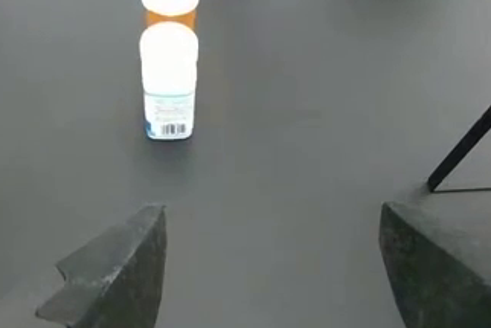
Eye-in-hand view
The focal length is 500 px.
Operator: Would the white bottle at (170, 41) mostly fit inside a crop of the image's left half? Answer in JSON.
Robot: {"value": "yes"}
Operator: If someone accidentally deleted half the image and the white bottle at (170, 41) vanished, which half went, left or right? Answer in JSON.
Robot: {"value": "left"}
